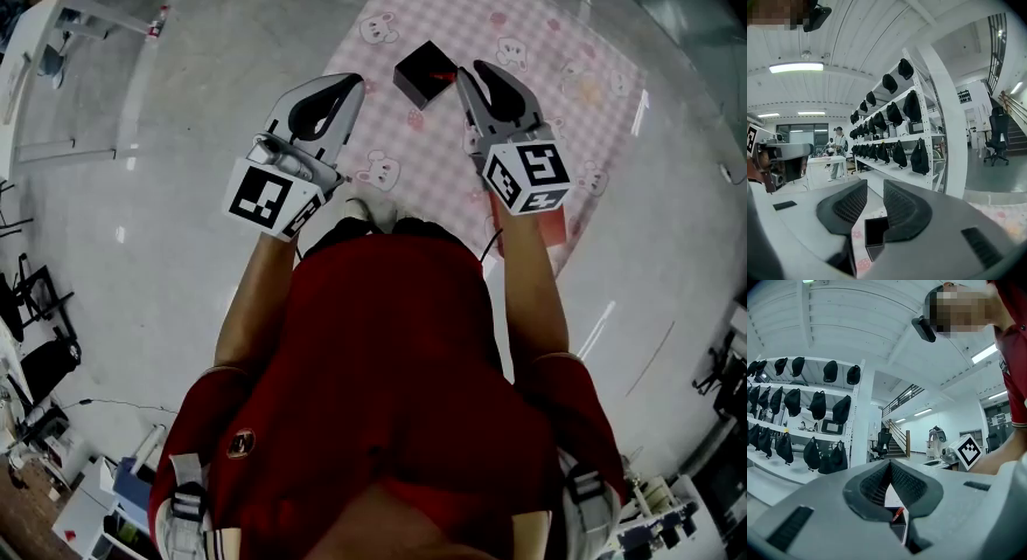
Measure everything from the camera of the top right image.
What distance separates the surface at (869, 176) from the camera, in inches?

82.1 in

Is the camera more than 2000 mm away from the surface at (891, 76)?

nope

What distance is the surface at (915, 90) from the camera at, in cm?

65.3 cm

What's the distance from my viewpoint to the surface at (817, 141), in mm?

3938 mm

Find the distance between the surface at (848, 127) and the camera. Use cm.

483.1 cm

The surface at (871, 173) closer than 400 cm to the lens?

yep

